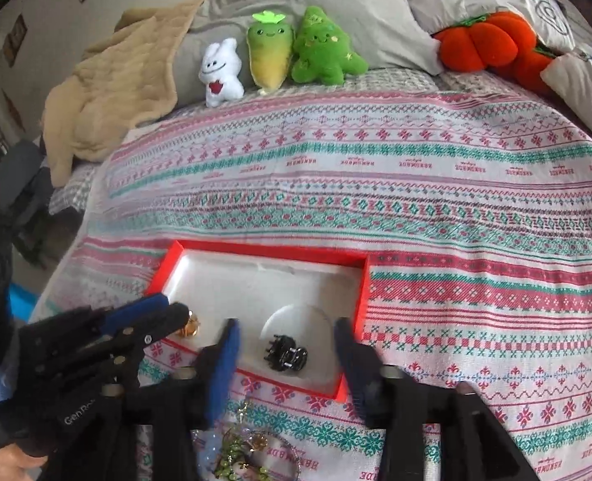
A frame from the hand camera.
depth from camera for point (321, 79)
48.5 centimetres

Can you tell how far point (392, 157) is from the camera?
28.6 centimetres

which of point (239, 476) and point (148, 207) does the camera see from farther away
point (148, 207)

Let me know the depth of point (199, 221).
30.1 centimetres

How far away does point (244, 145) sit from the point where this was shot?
37.4 centimetres

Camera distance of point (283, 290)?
18.6 centimetres

